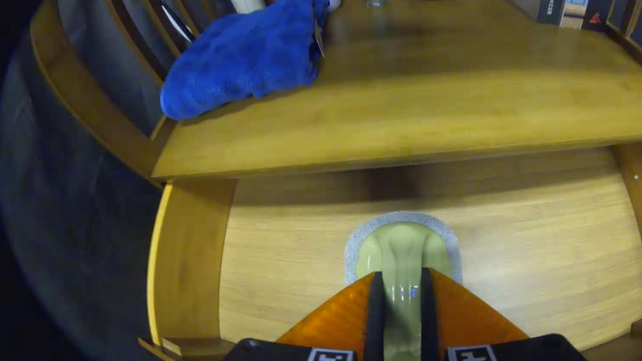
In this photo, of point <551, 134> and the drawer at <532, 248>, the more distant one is the drawer at <532, 248>.
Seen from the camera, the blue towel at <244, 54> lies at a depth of 21.7 cm.
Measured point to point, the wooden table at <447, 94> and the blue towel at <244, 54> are 17.7 cm apart.
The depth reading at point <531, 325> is 17.5 cm.
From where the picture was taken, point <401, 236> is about 16.0 cm away.
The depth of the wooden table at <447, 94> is 19.5 cm.
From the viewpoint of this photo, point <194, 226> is 30.4 cm away.
